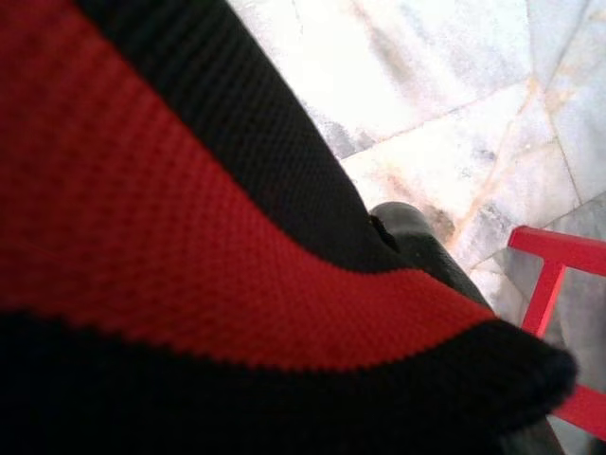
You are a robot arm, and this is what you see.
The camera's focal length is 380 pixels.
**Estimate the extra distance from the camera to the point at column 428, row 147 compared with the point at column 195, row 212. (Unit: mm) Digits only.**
705

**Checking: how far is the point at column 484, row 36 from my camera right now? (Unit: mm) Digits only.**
757

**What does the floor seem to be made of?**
Marble or marble-look tile

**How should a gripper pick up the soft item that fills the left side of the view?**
Pinch a fold and lift gently

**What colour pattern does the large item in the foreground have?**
Red and black bands

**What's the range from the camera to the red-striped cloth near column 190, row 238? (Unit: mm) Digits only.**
52

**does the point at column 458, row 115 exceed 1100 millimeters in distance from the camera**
No

